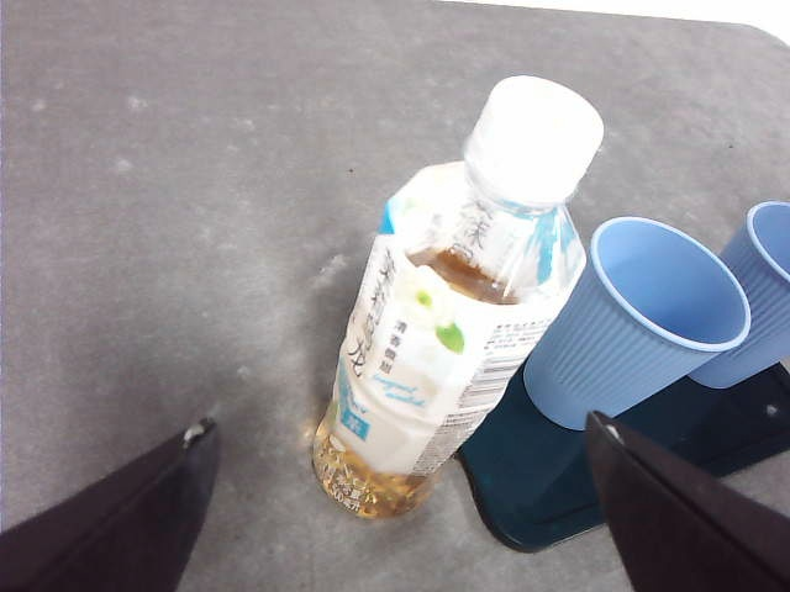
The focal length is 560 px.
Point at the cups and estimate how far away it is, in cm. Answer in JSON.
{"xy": [642, 321], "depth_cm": 24.7}
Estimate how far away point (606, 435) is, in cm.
10.6
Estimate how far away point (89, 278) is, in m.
0.320
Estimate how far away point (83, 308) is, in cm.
30.7
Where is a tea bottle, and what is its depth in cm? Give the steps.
Pixel: (444, 333)
Opposite edges: (374, 242), (530, 347)
Apparent span = √((530 − 374)² + (347 − 242)²) = 188 px
Physical span ≈ 5.7 cm
Depth = focal length × physical span / apparent span = 560 × 5.7 / 188 = 17.0 cm
